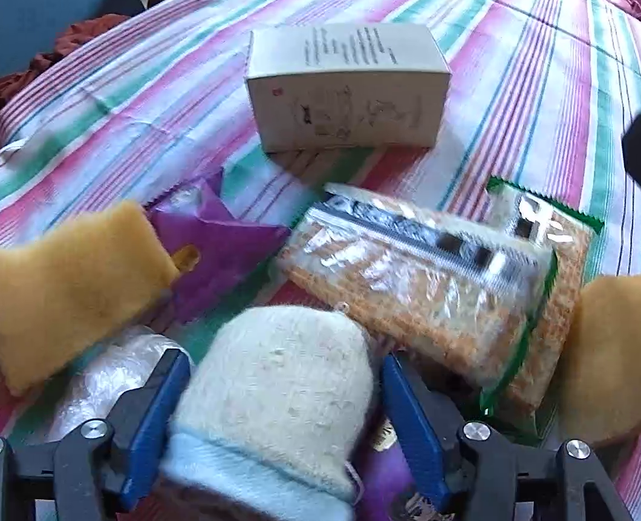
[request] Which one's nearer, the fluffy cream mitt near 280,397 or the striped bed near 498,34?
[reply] the fluffy cream mitt
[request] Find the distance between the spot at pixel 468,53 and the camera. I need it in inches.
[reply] 9.2 in
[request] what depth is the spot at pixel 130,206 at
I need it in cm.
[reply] 11.8 cm
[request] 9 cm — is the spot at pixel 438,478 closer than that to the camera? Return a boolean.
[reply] true
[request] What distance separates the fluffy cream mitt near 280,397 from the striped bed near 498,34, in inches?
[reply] 12.8 in
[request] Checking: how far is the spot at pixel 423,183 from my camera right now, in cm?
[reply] 18.0 cm
